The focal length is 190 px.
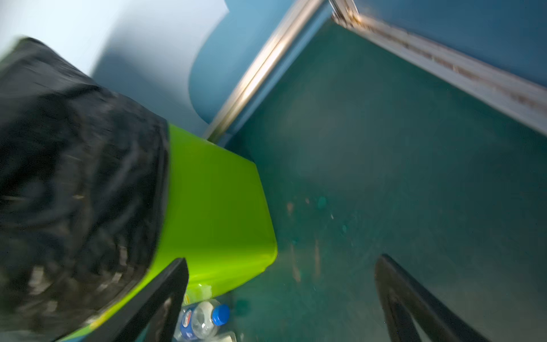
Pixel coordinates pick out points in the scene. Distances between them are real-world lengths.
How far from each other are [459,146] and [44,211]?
1.382 ft

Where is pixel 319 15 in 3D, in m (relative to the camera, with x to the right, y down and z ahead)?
(0.107, -0.305, 0.442)

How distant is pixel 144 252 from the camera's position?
0.656 ft

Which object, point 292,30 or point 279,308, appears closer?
point 279,308

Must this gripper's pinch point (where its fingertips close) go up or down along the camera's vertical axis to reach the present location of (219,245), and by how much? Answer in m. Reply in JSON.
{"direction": "down", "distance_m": 0.067}

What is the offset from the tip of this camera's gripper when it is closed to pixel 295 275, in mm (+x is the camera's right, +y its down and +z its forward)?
(39, 136, 229)

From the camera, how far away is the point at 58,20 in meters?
0.305

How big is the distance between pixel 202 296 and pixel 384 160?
0.390 metres

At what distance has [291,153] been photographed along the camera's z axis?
406mm

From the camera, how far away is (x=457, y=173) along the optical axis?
0.224 meters

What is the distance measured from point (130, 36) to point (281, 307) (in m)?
0.523

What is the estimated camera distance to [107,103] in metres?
0.255

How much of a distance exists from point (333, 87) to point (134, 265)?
39.2 centimetres

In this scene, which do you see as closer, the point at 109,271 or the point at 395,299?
the point at 395,299

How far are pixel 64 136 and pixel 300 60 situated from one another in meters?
0.441

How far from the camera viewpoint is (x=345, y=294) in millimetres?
266

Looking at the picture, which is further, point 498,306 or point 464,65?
point 464,65

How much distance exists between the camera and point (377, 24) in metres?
0.391

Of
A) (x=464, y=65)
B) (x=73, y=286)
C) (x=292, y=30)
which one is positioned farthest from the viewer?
(x=292, y=30)

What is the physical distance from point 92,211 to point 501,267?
39.1 cm

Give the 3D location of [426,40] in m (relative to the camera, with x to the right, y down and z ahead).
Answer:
(0.259, -0.184, 0.324)

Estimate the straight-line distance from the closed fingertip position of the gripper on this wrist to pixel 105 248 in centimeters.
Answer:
17.7

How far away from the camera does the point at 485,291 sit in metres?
0.187

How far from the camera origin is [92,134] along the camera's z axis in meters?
0.213

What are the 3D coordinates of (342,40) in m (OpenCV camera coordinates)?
(0.143, -0.226, 0.398)

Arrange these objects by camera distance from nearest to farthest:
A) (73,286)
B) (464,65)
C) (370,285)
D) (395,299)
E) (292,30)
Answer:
(395,299), (73,286), (370,285), (464,65), (292,30)

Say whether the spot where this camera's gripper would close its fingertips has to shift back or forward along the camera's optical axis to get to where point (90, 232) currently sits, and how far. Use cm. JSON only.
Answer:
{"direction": "forward", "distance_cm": 7.9}
